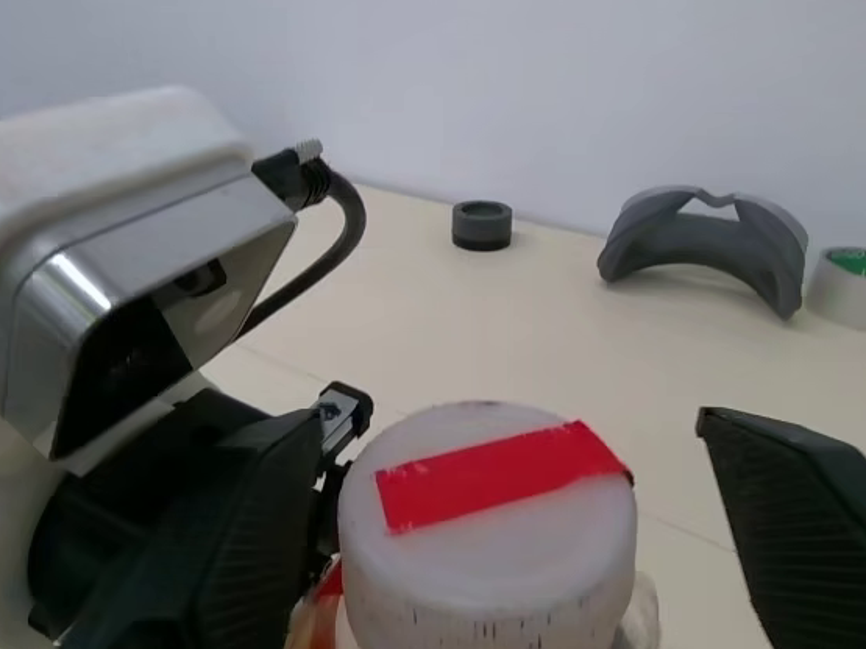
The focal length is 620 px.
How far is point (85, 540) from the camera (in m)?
0.112
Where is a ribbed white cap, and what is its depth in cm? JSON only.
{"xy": [482, 612], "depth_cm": 7.4}
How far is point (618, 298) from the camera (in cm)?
53.3
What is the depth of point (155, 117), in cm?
8.8
